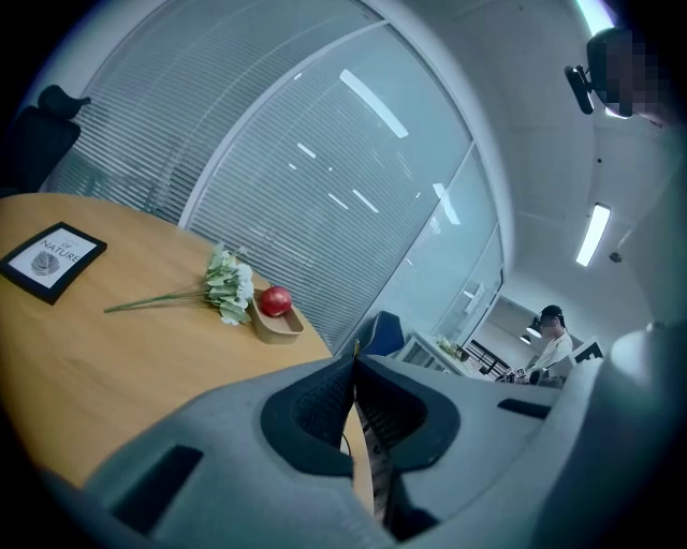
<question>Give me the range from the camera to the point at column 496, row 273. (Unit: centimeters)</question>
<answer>211.6 cm</answer>
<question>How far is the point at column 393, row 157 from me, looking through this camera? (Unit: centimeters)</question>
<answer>73.2 cm</answer>
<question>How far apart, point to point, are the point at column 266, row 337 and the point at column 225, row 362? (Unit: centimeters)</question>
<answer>10.4 cm</answer>
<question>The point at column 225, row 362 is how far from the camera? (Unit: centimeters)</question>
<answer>21.1 cm</answer>
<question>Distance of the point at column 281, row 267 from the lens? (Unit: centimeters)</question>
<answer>72.7 cm</answer>
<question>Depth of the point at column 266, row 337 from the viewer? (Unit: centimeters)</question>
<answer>30.9 cm</answer>
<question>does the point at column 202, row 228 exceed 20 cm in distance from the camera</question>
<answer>yes</answer>
